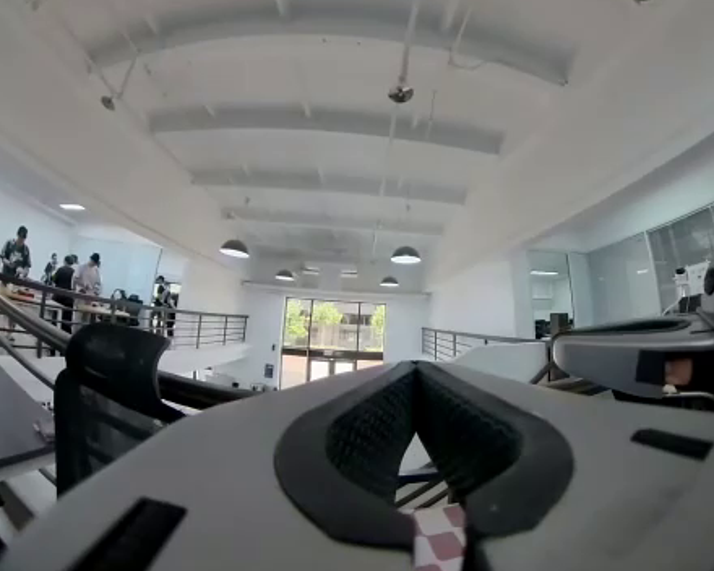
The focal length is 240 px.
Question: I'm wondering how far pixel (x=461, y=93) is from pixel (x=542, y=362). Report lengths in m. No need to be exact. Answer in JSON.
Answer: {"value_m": 3.2}

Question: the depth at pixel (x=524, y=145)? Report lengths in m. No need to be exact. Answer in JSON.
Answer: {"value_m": 2.4}

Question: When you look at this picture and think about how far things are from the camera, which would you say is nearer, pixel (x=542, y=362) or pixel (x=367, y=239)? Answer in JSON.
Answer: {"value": "pixel (x=542, y=362)"}

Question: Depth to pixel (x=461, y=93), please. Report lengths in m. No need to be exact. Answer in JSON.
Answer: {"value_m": 2.2}

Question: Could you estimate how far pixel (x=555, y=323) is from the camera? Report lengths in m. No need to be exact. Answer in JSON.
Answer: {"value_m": 2.0}

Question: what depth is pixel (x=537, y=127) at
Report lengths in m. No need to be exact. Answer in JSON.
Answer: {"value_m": 2.0}

